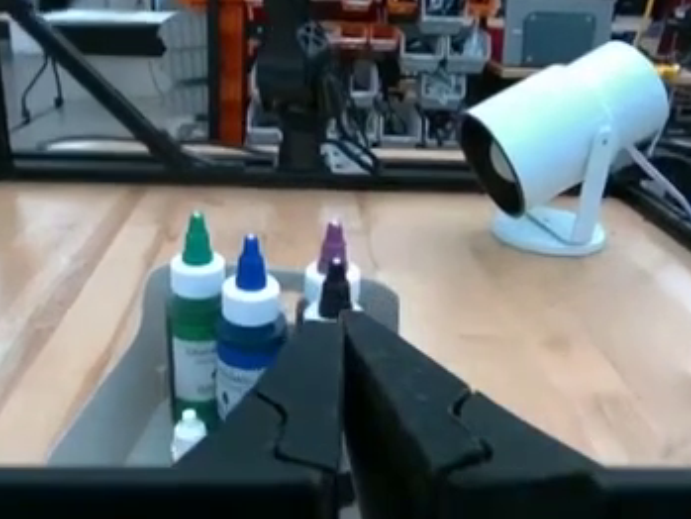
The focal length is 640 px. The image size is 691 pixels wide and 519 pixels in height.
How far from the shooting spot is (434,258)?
58.0 cm

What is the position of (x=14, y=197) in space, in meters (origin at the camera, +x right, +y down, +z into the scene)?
(-0.359, -0.067, 0.662)

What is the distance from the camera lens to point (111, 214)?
0.630 meters

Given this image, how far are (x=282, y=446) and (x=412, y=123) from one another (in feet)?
7.728

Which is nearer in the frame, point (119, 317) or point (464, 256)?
point (119, 317)

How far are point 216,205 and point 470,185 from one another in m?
0.287

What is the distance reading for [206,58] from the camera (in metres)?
2.557

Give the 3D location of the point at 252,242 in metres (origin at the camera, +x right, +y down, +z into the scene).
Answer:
(-0.043, -0.008, 0.291)

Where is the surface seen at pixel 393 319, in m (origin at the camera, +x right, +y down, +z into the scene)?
(0.022, 0.029, 0.318)

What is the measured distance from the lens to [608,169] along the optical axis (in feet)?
1.852

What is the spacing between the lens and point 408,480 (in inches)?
2.82

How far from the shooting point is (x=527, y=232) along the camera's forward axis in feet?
2.021

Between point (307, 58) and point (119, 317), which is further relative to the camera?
point (307, 58)

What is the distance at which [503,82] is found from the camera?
2.251 meters

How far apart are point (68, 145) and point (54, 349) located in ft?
1.510

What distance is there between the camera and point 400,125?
2.364 m

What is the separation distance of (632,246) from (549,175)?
12.9 cm

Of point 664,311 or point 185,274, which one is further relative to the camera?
point 664,311

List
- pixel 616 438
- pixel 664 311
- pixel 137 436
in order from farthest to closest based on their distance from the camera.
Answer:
1. pixel 664 311
2. pixel 616 438
3. pixel 137 436

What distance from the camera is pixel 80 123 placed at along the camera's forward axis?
3.151 m

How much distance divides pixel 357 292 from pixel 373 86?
2.107m

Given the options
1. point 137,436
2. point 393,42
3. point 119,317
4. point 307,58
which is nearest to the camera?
point 137,436

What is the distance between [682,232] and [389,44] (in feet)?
5.693
